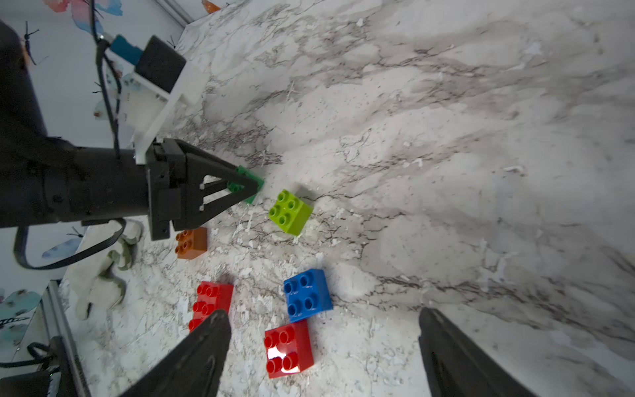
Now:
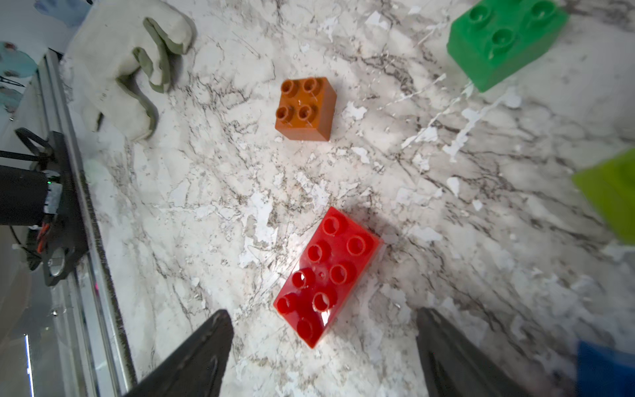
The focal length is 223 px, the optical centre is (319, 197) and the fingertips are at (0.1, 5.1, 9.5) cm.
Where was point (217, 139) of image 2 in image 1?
[159, 279]
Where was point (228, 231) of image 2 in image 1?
[169, 330]
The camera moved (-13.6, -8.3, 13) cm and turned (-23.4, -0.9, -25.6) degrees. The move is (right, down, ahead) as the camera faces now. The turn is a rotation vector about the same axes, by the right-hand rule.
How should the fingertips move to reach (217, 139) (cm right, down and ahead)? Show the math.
In image 1: (159, 279)
Lens distortion: small
Without the rotation = (159, 279) rotated by (23.4, 0.9, 25.6) degrees = (165, 113)
Disparity in x = 165 − 217 = -52 px
Pixels from centre = 165 − 319 = -154 px
Depth = (focal length × move right − pixels from centre × move ahead) / disparity = (223 × (-13.6) − (-154) × 13) / (-52) = (-3032.8 − (-2002)) / (-52) = -1030.8 / (-52) = 19.8 cm
Right of the camera ≈ -9.0 cm
Down from the camera ≈ -4.8 cm
From the fingertips = (right, down, depth) − fingertips = (-9.0, -4.8, 19.8) − (0.1, 5.1, 9.5) = (-9.1, -9.9, 10.3) cm
Between the fingers? no
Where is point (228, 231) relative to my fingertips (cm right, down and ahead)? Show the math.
In image 1: (169, 330)
Lens distortion: small, but non-square pixels can throw off triangulation
Estimated depth ≈ 17.5 cm
Right of the camera ≈ -7.2 cm
Down from the camera ≈ 2.5 cm
From the fingertips = (right, down, depth) − fingertips = (-7.2, 2.5, 17.5) − (0.1, 5.1, 9.5) = (-7.3, -2.6, 8.0) cm
Between the fingers? no
